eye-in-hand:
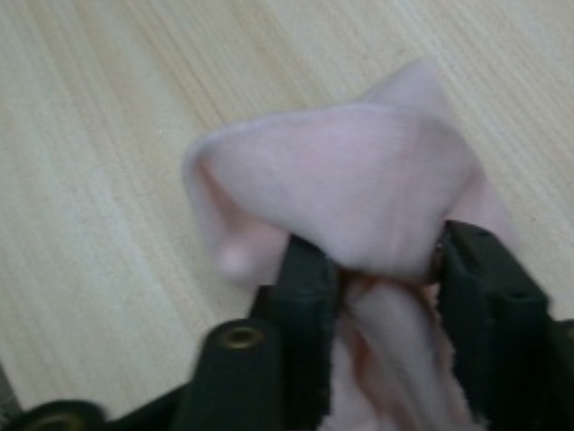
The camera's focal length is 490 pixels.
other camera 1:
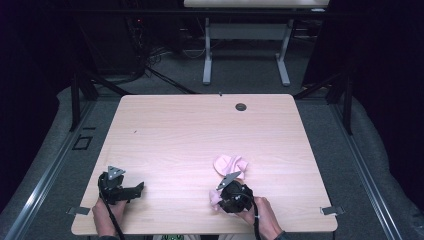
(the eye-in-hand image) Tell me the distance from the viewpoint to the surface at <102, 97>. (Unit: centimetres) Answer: 14.4 centimetres
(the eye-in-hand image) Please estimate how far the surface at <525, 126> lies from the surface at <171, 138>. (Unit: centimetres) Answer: 9.6 centimetres
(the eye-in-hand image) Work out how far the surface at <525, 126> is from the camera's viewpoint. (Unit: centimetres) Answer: 12.5 centimetres
